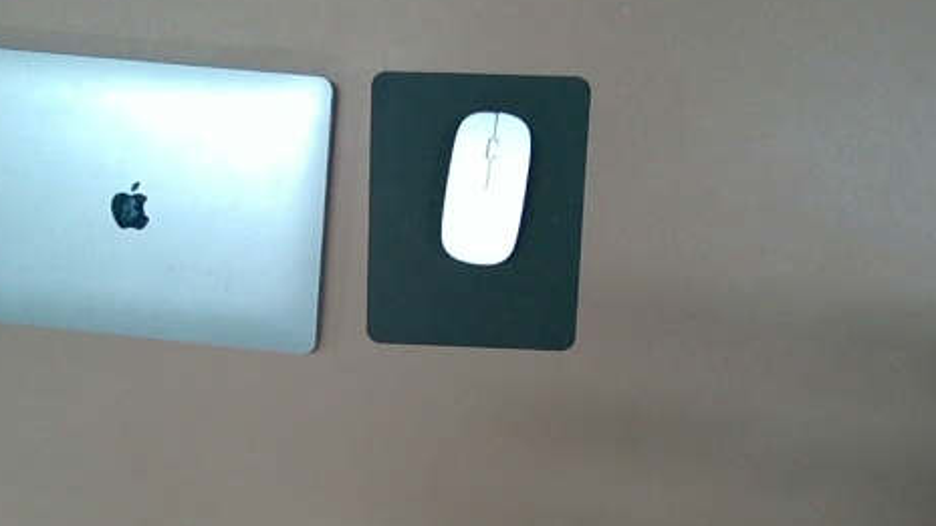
**Question:** How far should the jaws open to grab the white mouse, in m? Format: JSON
**Answer:** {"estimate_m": 0.059}

**Question:** Could you tell me how long the white mouse is in the real world, in m? Format: JSON
**Answer:** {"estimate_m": 0.113}

**Question:** the depth at the silver laptop, in m? Format: JSON
**Answer:** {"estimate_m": 0.602}

**Question:** Report the depth value at the white mouse. Report lengths in m. Format: JSON
**Answer:** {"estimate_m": 0.575}

